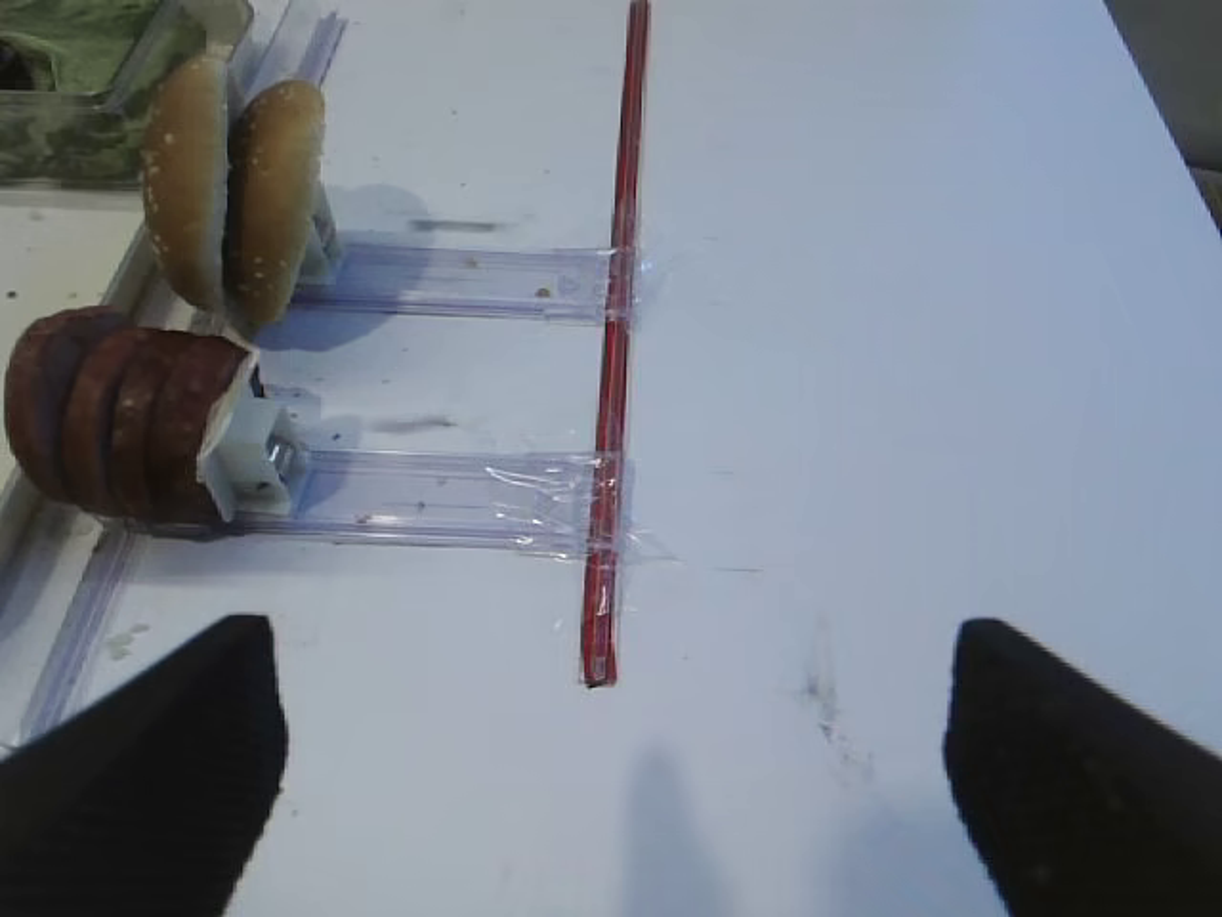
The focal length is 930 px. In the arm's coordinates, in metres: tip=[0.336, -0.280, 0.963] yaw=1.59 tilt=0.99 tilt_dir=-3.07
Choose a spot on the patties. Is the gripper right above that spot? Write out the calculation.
Patties: pixel (117, 413)
Where the gripper would land: (655, 906)
Offset right in the picture ≈ -0.157 m
Offset up in the picture ≈ 0.125 m
Picture right, in the arm's axes = (cos(yaw), sin(yaw)) = (cos(1.59), sin(1.59)) = (-0.019, 1.000)
Picture up, in the arm's axes = (-sin(yaw), cos(yaw)) = (-1.000, -0.019)
Move = offset right * picture right + offset up * picture up = -0.157 * (-0.019, 1.000) + 0.125 * (-1.000, -0.019) = (-0.122, -0.159) m
New position = tip + move = (0.336, -0.280) + (-0.122, -0.159) = (0.214, -0.439) m
Length of the move = sqrt((-0.122)^2 + (-0.159)^2) = 0.200 m
Lined up (within 0.02 m)? 0.200 >= 0.02, so no
